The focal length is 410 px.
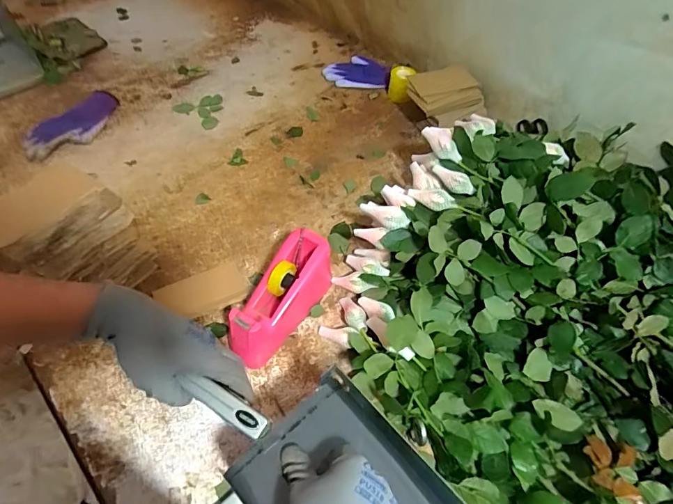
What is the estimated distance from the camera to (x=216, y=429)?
21.92 inches

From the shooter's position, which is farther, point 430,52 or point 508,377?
point 430,52

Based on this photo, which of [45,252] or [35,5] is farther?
[35,5]

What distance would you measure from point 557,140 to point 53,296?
0.801m

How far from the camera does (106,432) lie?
541 mm

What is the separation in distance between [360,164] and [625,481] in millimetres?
668

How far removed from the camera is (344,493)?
323 millimetres

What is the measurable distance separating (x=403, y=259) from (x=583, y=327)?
264 millimetres

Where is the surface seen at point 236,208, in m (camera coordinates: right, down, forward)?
(-0.190, -0.083, 0.779)

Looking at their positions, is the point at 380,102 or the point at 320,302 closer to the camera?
the point at 320,302

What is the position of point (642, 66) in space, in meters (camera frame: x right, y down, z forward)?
(0.533, -0.323, 0.712)

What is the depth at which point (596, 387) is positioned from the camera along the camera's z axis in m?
0.545

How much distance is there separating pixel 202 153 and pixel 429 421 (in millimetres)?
663

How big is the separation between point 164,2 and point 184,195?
2.342ft

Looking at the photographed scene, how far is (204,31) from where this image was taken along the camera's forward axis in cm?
107.6

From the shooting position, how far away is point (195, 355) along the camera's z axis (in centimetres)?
39.8

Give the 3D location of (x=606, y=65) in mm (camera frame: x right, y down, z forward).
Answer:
(489, -339, 741)

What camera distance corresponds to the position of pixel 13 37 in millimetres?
948

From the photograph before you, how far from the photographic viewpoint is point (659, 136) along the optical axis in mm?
746

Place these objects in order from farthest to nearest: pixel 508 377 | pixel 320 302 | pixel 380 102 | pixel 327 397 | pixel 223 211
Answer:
pixel 380 102 > pixel 223 211 > pixel 320 302 > pixel 508 377 > pixel 327 397

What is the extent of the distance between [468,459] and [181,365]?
34.5 cm

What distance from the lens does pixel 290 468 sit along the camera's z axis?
38.3 centimetres

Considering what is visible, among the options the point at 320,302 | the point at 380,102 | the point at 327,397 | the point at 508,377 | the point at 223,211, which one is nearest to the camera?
the point at 327,397
